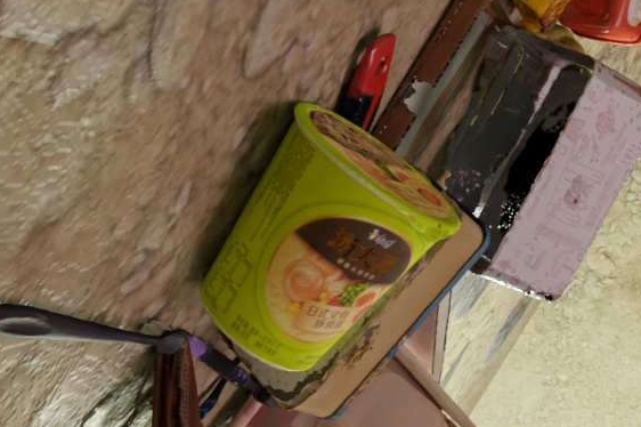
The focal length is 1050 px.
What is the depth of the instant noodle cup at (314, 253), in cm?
58.8
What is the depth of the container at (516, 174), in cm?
92.8
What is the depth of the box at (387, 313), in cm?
67.2
